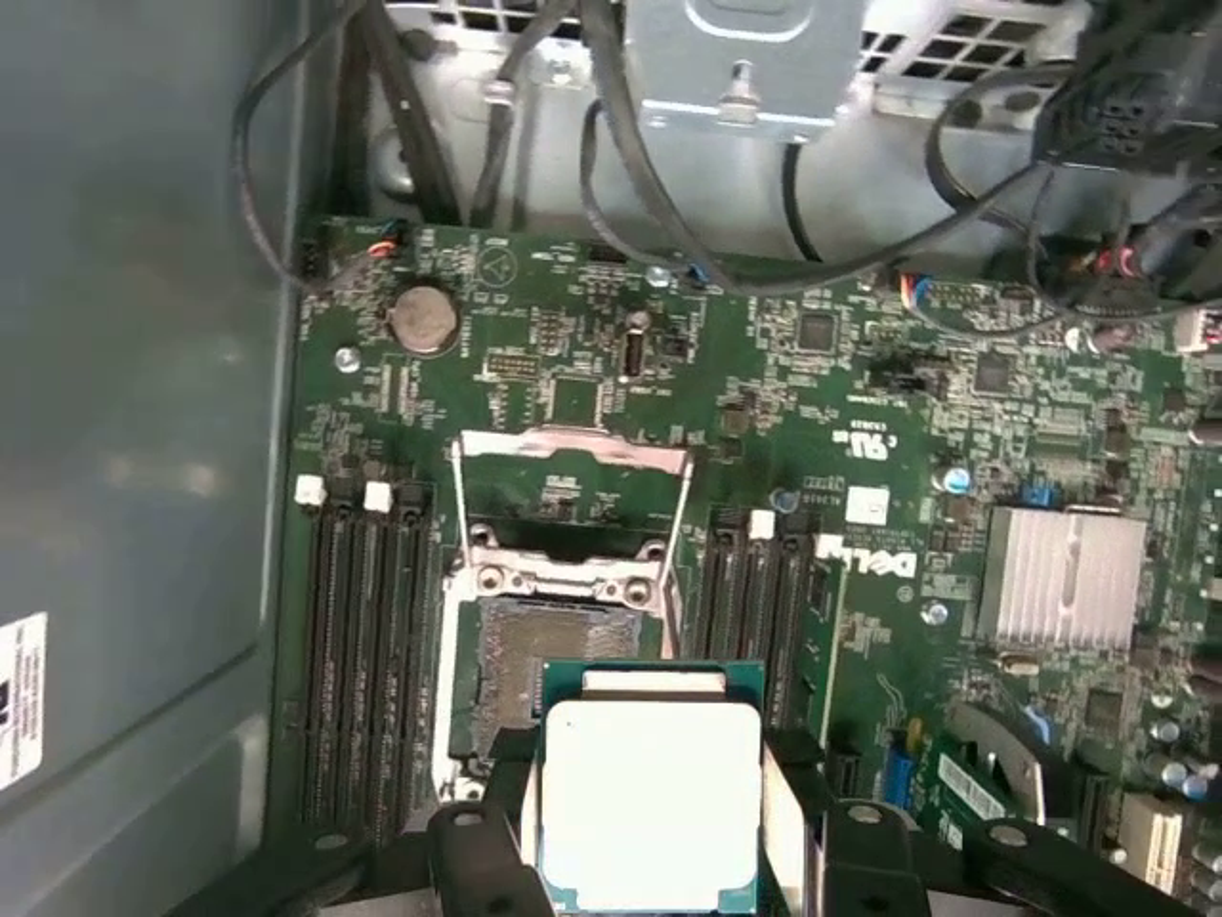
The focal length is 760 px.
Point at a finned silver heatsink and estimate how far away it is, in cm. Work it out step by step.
Pixel: (1062, 572)
Endpoints: (985, 572), (1137, 587)
Size in pixels = sqrt((1137 - 985)^2 + (587 - 572)^2) = 153 px
Actual size: about 4.8 cm
Distance from the camera = focal length * actual size / size in pixels = 760 * 4.8 / 153 = 23.8 cm
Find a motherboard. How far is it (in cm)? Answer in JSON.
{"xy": [566, 449], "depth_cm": 24.5}
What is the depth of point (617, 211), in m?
0.253
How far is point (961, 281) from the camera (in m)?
0.243
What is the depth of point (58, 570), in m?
0.144
